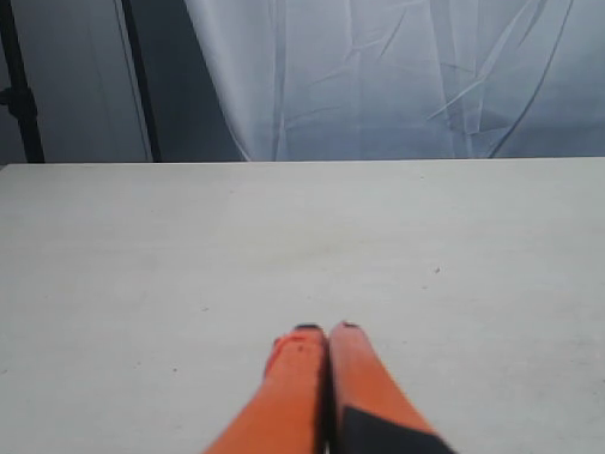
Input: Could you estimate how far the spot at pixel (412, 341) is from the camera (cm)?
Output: roughly 41.1 cm
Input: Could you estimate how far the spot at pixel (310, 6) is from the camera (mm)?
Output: roughly 685 mm
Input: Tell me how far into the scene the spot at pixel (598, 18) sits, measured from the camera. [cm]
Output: roughly 66.1 cm
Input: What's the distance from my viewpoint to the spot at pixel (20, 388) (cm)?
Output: roughly 39.4 cm
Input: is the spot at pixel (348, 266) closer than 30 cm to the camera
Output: no
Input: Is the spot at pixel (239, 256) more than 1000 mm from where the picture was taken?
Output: no
